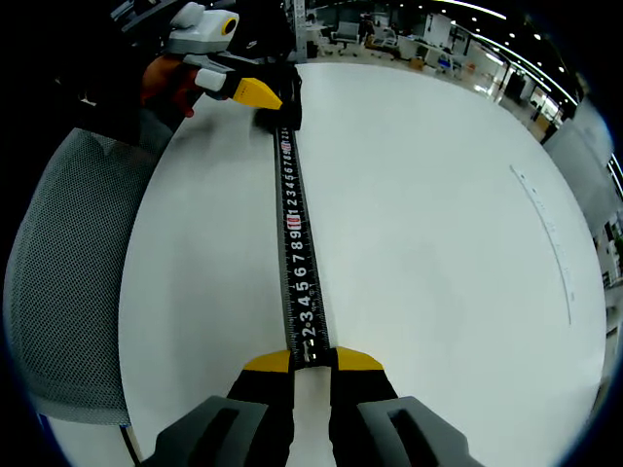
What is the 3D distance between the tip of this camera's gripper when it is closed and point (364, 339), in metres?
0.031

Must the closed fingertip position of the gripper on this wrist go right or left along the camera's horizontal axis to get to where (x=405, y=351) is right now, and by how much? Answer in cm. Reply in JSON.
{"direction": "right", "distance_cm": 6.1}

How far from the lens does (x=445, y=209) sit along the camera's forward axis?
17.4cm

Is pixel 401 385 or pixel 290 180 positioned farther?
pixel 290 180

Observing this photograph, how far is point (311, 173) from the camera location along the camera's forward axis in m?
0.190

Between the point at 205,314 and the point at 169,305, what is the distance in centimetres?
3.9

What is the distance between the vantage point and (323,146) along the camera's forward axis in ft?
0.685

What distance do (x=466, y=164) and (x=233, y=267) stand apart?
0.304 meters

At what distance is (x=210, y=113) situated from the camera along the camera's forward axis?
271 mm

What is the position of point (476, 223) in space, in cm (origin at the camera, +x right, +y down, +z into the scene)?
(17.2, -2.7, 16.8)

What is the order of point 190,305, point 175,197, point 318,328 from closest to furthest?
1. point 318,328
2. point 190,305
3. point 175,197

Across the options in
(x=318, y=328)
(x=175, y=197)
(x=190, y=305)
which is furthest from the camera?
(x=175, y=197)

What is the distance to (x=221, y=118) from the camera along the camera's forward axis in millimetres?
256

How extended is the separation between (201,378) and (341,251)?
0.148 meters

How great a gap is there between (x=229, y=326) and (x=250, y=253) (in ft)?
0.193

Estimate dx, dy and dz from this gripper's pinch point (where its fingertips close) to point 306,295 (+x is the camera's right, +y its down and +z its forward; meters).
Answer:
(-0.009, -0.034, -0.006)

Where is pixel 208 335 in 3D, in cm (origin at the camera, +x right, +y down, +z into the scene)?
(-7.9, 6.5, 13.0)

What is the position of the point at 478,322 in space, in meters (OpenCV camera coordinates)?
(0.142, 0.064, 0.128)

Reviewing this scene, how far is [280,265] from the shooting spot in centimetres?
14.1

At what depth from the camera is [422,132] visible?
0.231 m

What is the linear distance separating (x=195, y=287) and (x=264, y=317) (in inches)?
2.53

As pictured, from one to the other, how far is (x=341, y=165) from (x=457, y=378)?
0.732ft

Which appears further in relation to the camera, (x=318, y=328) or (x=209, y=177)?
(x=209, y=177)

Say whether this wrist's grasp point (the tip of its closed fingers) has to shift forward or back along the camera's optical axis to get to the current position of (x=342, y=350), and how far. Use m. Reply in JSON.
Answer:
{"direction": "back", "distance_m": 0.026}

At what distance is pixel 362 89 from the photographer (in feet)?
0.952

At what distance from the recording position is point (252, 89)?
0.495ft
